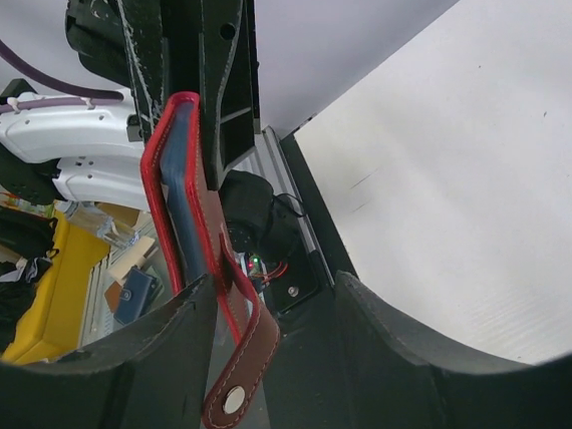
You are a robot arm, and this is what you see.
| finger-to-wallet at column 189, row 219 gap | 4.2cm. |
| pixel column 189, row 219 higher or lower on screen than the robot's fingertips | Higher. |
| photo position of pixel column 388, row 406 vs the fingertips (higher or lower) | Lower. |
